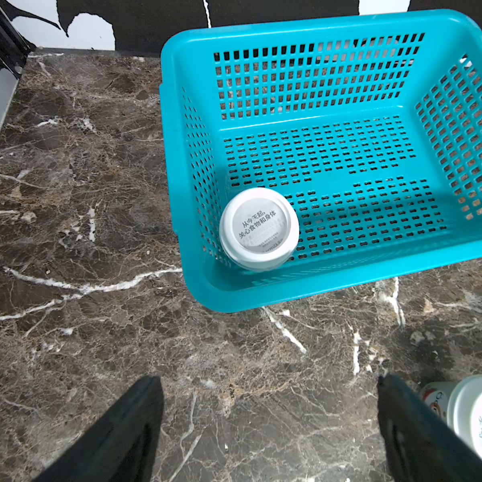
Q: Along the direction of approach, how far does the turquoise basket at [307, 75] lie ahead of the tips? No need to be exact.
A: About 0.31 m along the axis.
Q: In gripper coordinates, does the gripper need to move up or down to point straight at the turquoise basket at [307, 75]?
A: Shift up.
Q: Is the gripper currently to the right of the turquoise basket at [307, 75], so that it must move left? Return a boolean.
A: false
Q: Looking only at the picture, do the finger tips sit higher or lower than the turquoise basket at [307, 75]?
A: In the picture, the finger tips appear lower than the turquoise basket at [307, 75].
